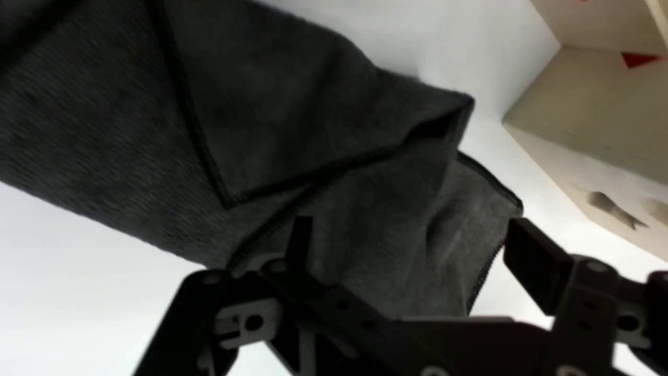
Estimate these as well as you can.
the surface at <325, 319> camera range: 9 cm
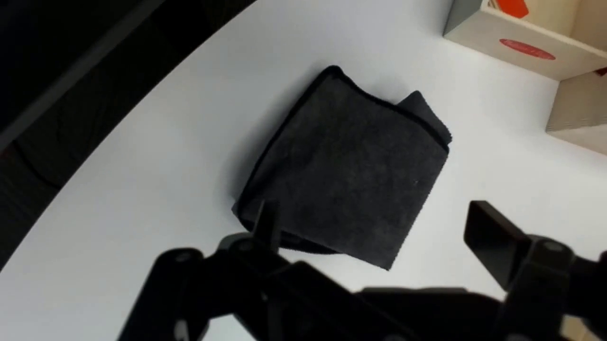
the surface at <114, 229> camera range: 30 cm
